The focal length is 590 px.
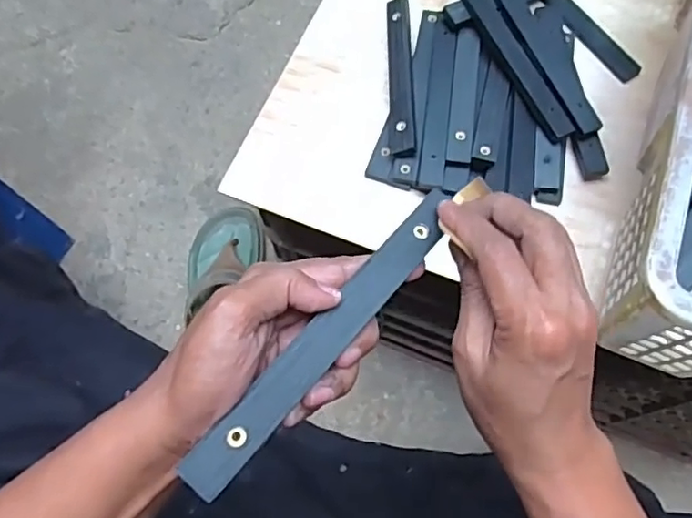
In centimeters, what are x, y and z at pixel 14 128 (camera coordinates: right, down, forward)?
(-51.1, -20.3, 92.3)

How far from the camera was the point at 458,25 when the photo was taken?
1.622ft

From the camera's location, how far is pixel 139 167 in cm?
88.8

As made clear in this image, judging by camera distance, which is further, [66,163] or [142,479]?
[66,163]

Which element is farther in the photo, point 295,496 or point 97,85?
point 97,85

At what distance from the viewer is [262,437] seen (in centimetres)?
25.7

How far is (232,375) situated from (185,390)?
0.019 m

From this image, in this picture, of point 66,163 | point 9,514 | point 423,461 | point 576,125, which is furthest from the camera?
point 66,163

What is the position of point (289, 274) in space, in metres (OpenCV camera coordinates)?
(-0.025, 0.006, 0.262)

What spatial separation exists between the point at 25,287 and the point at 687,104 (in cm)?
50.3

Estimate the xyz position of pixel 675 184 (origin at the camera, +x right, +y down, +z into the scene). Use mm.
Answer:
(173, -39, 296)

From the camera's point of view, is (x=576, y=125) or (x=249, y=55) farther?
(x=249, y=55)

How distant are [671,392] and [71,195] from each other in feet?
2.645

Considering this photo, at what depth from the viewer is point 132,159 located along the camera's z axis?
2.945 feet

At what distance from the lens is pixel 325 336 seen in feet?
0.893

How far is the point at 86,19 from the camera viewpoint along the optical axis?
0.990 m

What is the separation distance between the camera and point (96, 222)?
856mm

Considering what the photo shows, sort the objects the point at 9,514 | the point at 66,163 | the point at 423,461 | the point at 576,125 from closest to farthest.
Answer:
the point at 9,514 → the point at 576,125 → the point at 423,461 → the point at 66,163

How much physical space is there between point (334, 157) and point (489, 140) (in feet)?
0.442

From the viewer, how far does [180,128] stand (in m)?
0.900

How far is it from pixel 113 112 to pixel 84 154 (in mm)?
81

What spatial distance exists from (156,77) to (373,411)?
621 mm

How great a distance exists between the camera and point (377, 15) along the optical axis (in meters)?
0.536
